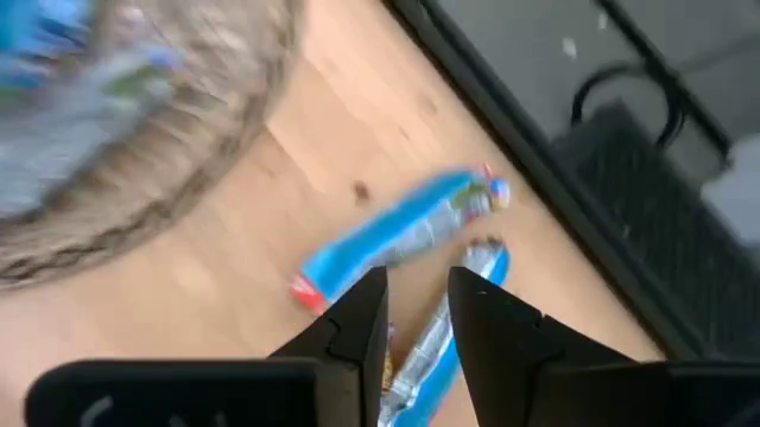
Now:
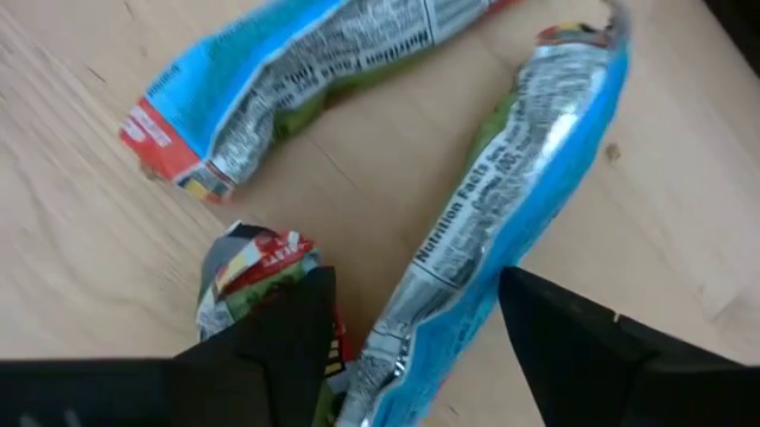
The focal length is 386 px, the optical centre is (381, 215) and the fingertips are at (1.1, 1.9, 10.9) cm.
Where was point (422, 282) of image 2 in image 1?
[420, 356]
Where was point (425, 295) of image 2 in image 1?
[422, 363]
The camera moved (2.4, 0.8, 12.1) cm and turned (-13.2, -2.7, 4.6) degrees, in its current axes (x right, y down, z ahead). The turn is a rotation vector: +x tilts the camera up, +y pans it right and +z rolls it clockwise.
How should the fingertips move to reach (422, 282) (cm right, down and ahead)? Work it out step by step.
Match in image 1: (420, 356)
Lens distortion: small
Without the rotation = (420, 356) rotated by (13.2, 2.7, -4.6) degrees = (443, 258)
Parallax in y = 258 - 282 = -24 px
Pixels from centre = 258 - 215 = 43 px
Depth = (focal length * move down - pixels from centre * move ahead) / parallax = (386 * 0.8 - 43 * 12.1) / (-24) = (308.8 - 520.3) / (-24) = -211.5 / (-24) = 8.8 cm
Right of the camera = (x - centre x) * depth / focal length = (422 - 381) * 8.8 / 386 = 0.9 cm
Down from the camera = (y - centre y) * depth / focal length = (282 - 215) * 8.8 / 386 = 1.5 cm
From the fingertips = (right, down, depth) - fingertips = (0.9, 1.5, 8.8) - (1.1, 1.9, 10.9) = (-0.2, -0.4, -2.1) cm
Between the fingers? maybe
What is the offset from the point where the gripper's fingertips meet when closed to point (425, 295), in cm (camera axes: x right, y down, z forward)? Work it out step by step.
Match in image 1: (422, 363)
Lens distortion: small
Without the rotation = (422, 363) rotated by (13.2, 2.7, -4.6) degrees = (445, 264)
Parallax in y = 264 - 295 = -31 px
Pixels from centre = 264 - 215 = 49 px
Depth = (focal length * move down - pixels from centre * move ahead) / parallax = (386 * 0.8 - 49 * 12.1) / (-31) = (308.8 - 592.9) / (-31) = -284.1 / (-31) = 9.2 cm
Right of the camera = (x - centre x) * depth / focal length = (425 - 381) * 9.2 / 386 = 1.0 cm
Down from the camera = (y - centre y) * depth / focal length = (295 - 215) * 9.2 / 386 = 1.9 cm
From the fingertips = (right, down, depth) - fingertips = (1.0, 1.9, 9.2) - (1.1, 1.9, 10.9) = (-0.1, 0.0, -1.7) cm
Between the fingers? yes
